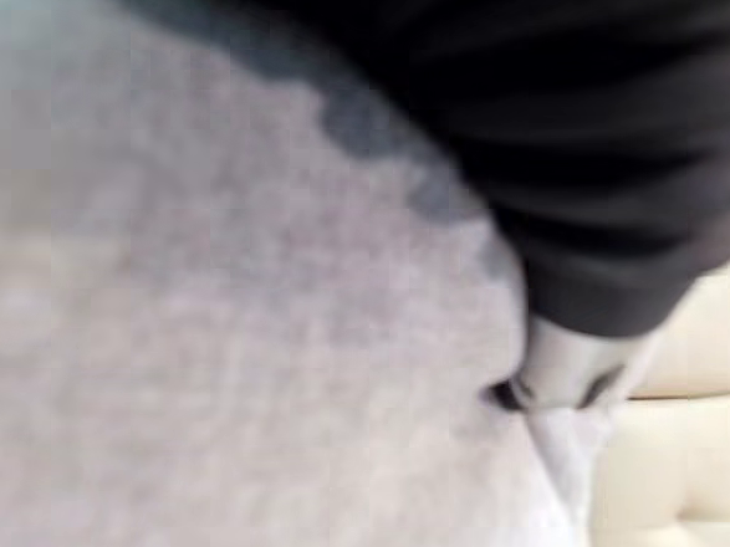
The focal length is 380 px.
Query: Point 254,404 — depth, in cm? Tell me briefly.
Result: Maybe 4.2 cm.
Query: If I'm looking through this camera, how far away is point 684,298, in cm? Tell me briefly.
Result: Looks like 7.1 cm.
Query: What's the camera depth reading for point 295,95, in cm? Tell me briefly.
Result: Roughly 4.3 cm.
Query: Find out if point 121,284 is farther than 1.9 cm from the camera
Write 1 for yes and 0 for no.
Result: 1
